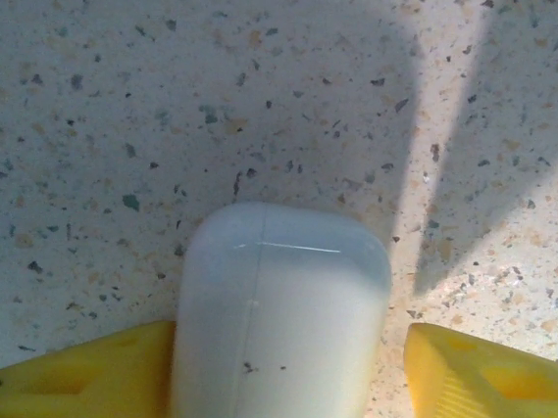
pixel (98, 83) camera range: 0.084 metres
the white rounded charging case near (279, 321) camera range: 0.074 metres
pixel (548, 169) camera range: 0.093 metres
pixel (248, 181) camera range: 0.090 metres
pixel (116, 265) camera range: 0.092 metres
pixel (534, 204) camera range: 0.095 metres
